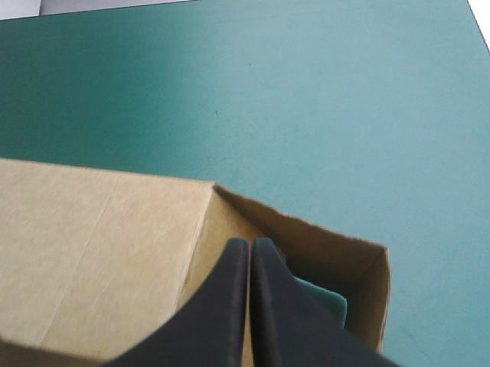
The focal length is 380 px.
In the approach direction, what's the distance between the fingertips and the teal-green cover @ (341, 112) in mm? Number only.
357
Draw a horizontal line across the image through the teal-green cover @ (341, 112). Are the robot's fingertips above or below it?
below
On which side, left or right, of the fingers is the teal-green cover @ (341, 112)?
right
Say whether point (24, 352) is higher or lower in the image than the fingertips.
lower
